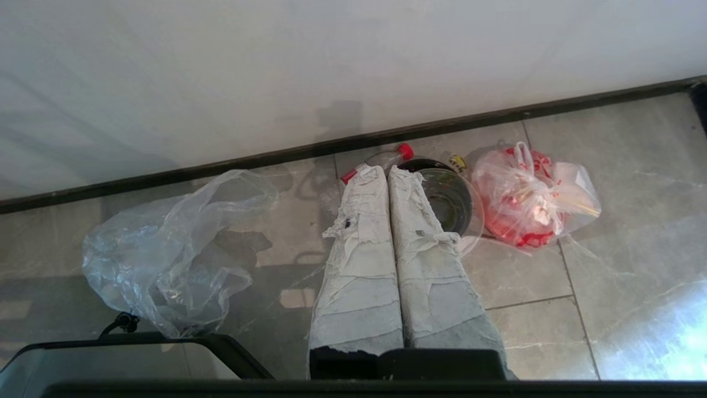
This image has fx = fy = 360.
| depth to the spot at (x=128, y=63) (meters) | 0.421 |
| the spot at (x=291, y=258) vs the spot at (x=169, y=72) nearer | spot at (x=169, y=72) |
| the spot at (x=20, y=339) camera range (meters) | 0.705 |
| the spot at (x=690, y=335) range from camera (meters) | 0.638 |
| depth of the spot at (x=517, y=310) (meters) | 0.660 |
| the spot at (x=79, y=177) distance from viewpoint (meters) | 0.696 |
